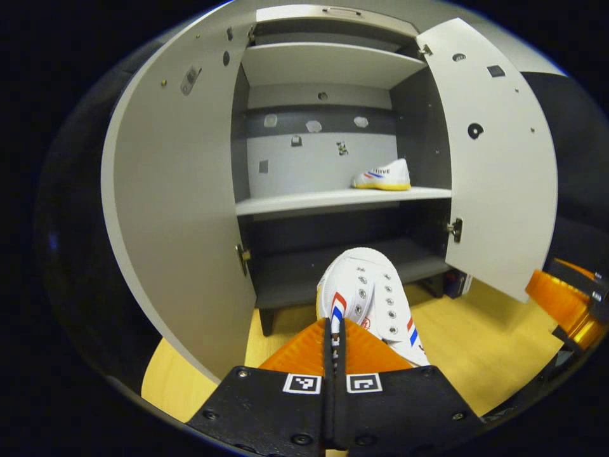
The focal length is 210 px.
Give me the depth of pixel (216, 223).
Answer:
24.2 centimetres
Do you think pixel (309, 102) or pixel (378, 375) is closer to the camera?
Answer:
pixel (378, 375)
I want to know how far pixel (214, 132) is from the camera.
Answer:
22.2 centimetres
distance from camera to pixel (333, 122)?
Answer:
53.4 centimetres
